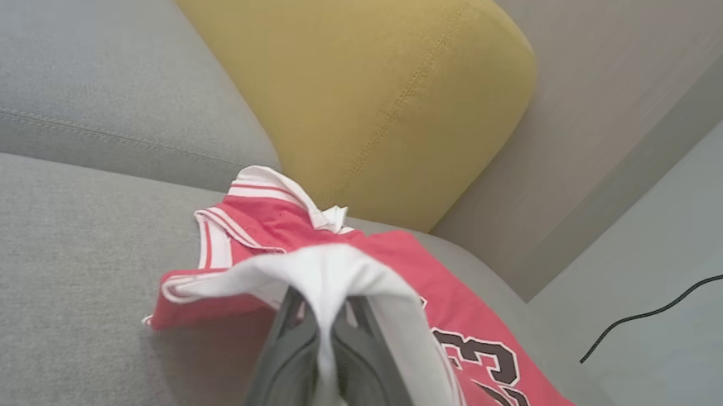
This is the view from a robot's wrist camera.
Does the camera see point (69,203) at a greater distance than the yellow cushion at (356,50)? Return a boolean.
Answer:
False
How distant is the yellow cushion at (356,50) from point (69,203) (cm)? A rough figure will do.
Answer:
Around 47 cm.
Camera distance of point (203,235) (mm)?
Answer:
Around 297 mm.
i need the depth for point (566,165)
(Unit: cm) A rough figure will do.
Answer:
Around 72 cm.
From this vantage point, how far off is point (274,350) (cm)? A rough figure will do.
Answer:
Around 7 cm.
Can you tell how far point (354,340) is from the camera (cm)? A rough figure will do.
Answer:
Around 8 cm.
